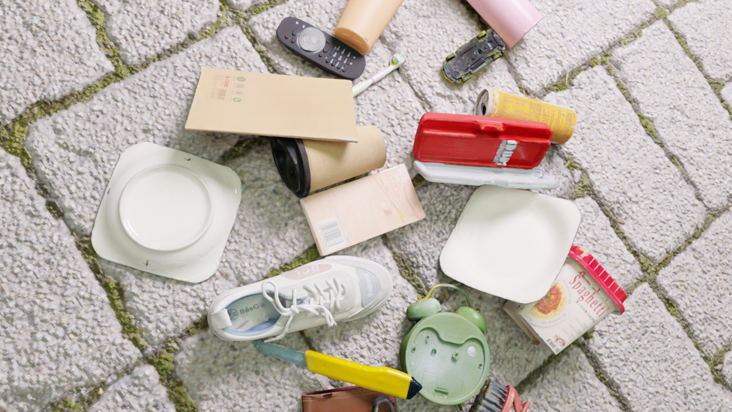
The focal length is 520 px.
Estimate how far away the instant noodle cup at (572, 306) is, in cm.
72.9
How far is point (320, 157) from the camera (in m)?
0.656
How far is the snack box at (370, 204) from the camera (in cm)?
72.7
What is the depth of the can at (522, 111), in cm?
79.6
